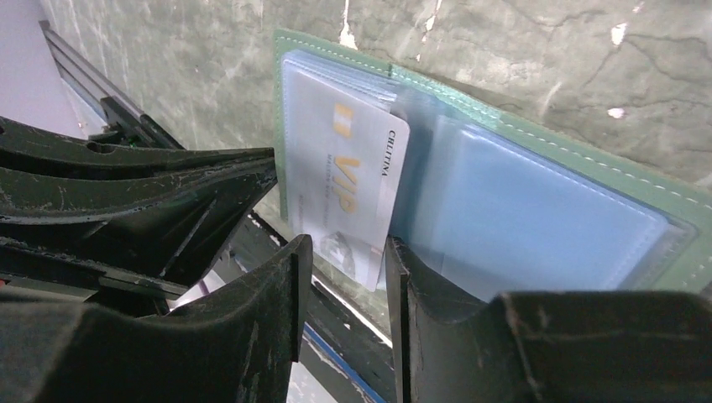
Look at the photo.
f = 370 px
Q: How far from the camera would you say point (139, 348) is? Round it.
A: Depth: 0.04 m.
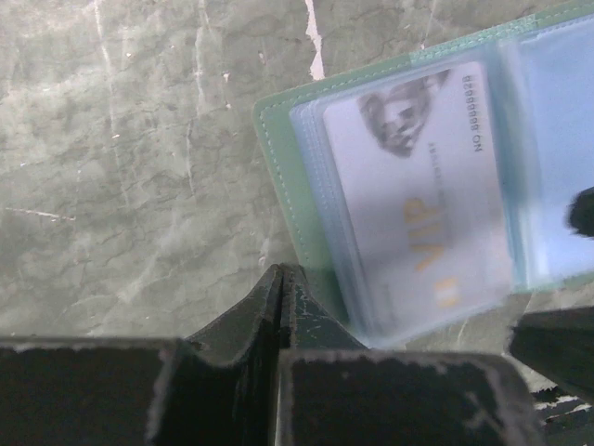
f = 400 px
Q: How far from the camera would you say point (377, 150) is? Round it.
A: Depth: 0.13 m.
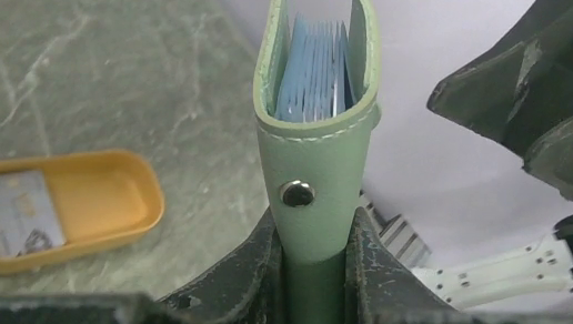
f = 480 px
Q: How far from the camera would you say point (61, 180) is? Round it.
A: Depth: 0.55 m.
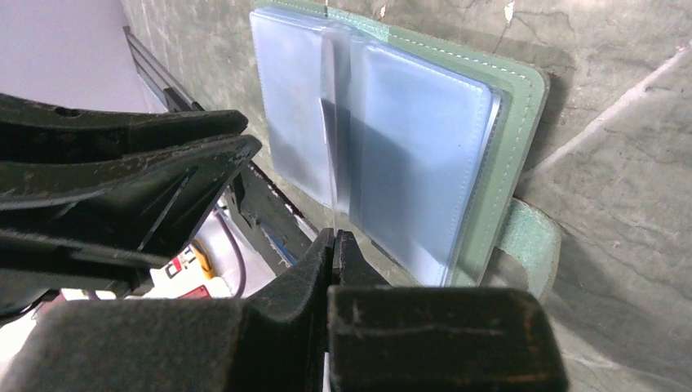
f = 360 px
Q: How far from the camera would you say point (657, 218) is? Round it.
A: Depth: 0.09 m.
